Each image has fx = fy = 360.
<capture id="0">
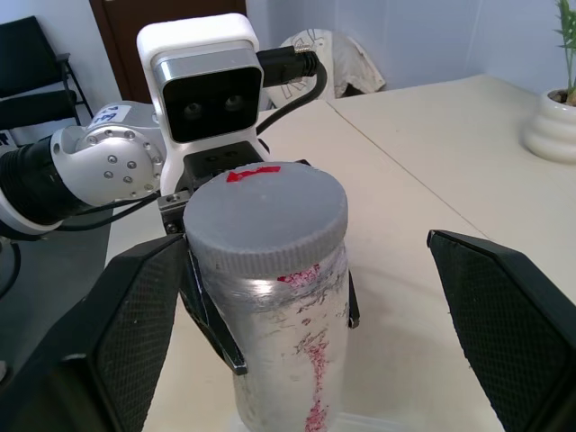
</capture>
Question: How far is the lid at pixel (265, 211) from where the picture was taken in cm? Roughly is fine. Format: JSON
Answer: {"value_cm": 11}

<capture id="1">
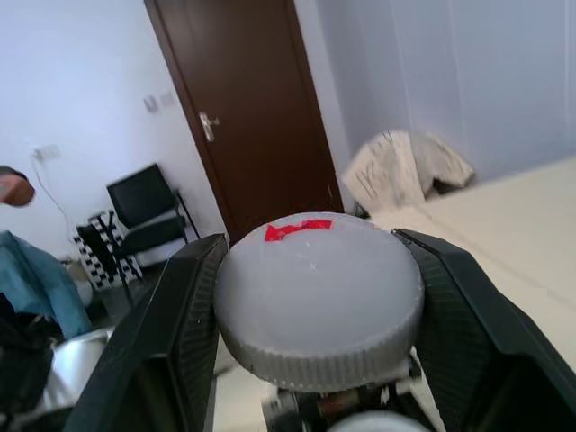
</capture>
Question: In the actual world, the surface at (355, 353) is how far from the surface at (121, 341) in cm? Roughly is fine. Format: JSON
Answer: {"value_cm": 4}

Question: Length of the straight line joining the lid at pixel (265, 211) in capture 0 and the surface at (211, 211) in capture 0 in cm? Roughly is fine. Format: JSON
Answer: {"value_cm": 2}

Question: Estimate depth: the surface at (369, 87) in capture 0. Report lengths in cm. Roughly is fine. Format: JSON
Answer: {"value_cm": 119}

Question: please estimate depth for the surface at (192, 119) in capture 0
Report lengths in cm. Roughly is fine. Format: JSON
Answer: {"value_cm": 16}

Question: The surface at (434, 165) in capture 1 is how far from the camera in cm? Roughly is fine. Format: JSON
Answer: {"value_cm": 119}

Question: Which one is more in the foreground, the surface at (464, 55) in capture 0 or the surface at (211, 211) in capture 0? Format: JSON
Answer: {"value": "surface at (211, 211) in capture 0"}

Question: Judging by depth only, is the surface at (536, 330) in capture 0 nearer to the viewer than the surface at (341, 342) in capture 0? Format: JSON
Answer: {"value": true}

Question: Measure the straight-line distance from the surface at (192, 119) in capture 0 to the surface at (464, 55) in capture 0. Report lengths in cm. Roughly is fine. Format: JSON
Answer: {"value_cm": 89}

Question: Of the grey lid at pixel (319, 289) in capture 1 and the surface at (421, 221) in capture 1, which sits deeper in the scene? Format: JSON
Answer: {"value": "surface at (421, 221) in capture 1"}

